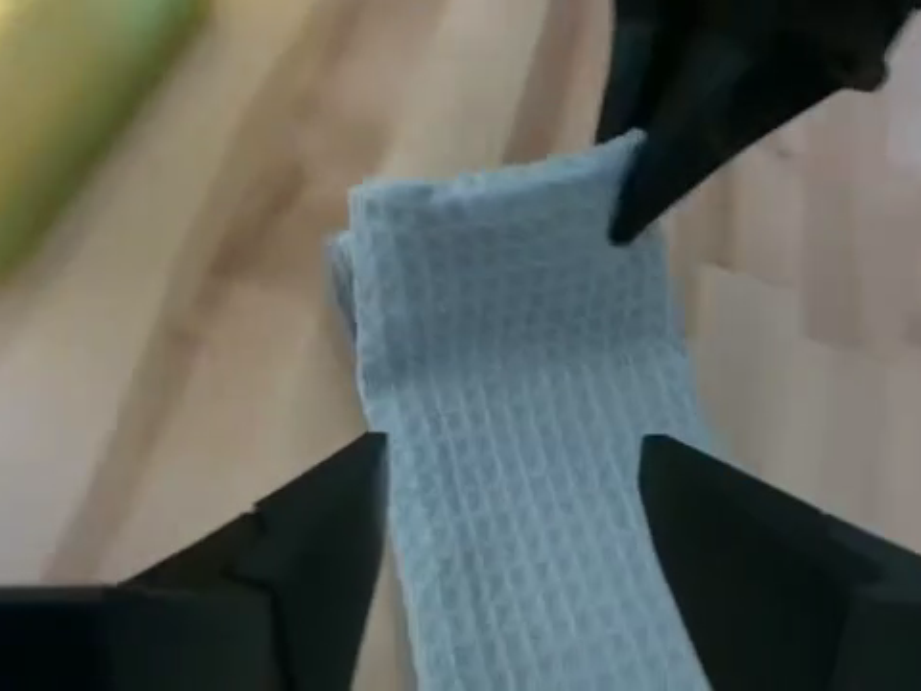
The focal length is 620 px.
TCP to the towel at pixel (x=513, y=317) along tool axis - 9 centimetres
